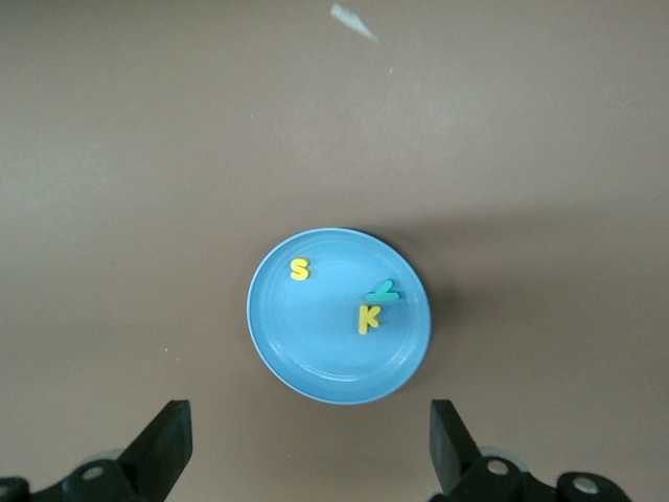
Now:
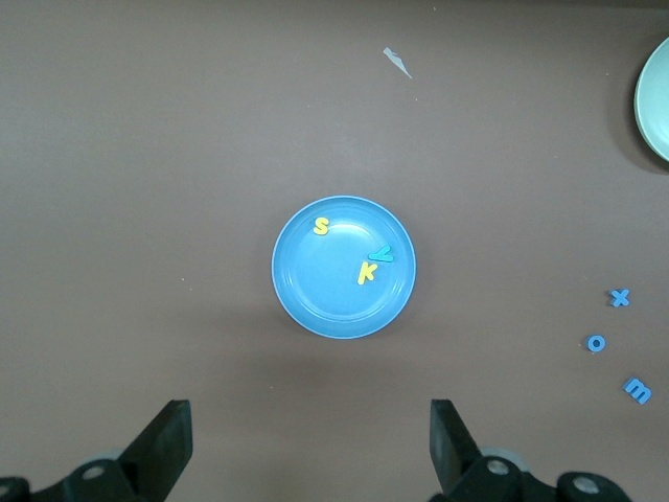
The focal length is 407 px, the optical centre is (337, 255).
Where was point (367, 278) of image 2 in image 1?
[370, 326]
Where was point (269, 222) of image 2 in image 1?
[239, 273]
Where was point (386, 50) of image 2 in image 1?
[334, 9]
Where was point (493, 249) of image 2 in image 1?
[544, 259]
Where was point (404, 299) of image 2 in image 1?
[422, 348]
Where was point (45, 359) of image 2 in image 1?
[63, 445]
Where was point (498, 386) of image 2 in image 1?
[579, 439]
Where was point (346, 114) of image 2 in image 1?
[300, 116]
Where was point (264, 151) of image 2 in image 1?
[213, 188]
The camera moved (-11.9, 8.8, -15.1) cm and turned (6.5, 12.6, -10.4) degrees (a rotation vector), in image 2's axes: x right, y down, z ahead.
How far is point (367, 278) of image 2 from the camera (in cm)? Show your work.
In image 1: (370, 326)
Lens distortion: small
With the camera's turn undone = (370, 326) rotated by (-6.5, -12.6, 10.4) degrees = (262, 372)
Parallax in x = 262 − 367 = -105 px
Pixels from centre = 262 − 337 = -75 px
Depth = (focal length × move right − pixels from centre × move ahead) ÷ parallax = (407 × (-11.9) − (-75) × (-15.1)) ÷ (-105) = (-4843.3 − 1132.5) ÷ (-105) = -5975.8 ÷ (-105) = 56.9 cm
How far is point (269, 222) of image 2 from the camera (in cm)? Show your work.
In image 1: (239, 273)
Lens distortion: small
With the camera's turn undone = (239, 273) rotated by (-6.5, -12.6, 10.4) degrees = (130, 295)
Parallax in x = 130 − 269 = -139 px
Pixels from centre = 130 − 337 = -207 px
Depth = (focal length × move right − pixels from centre × move ahead) ÷ parallax = (407 × (-11.9) − (-207) × (-15.1)) ÷ (-139) = (-4843.3 − 3125.7) ÷ (-139) = -7969 ÷ (-139) = 57.3 cm
